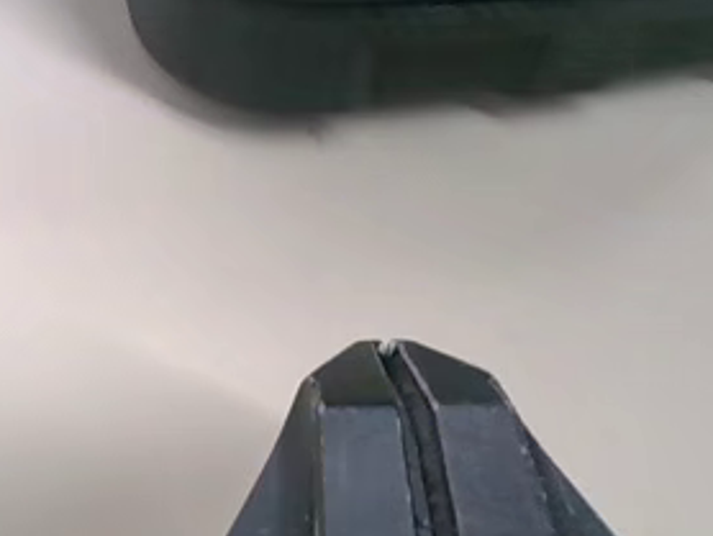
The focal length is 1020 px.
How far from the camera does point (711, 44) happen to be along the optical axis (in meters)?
0.178

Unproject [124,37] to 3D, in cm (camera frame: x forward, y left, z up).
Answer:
(17.0, 3.9, 3.8)

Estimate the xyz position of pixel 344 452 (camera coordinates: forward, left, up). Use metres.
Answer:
(0.070, 0.001, -0.013)

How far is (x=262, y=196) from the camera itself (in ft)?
0.508

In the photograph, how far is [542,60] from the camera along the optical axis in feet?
0.551

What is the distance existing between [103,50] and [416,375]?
10.9cm

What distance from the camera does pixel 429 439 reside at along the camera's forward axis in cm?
7.3

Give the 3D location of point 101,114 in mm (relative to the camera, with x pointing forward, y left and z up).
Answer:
(160, 41, 24)

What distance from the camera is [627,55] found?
0.173 meters

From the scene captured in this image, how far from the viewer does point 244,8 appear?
15.1cm

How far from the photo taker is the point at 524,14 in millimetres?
157

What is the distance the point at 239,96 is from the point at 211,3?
0.016 metres

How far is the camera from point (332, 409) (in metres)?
0.074

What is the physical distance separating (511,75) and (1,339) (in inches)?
3.57

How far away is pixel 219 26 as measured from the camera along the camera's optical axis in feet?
0.508
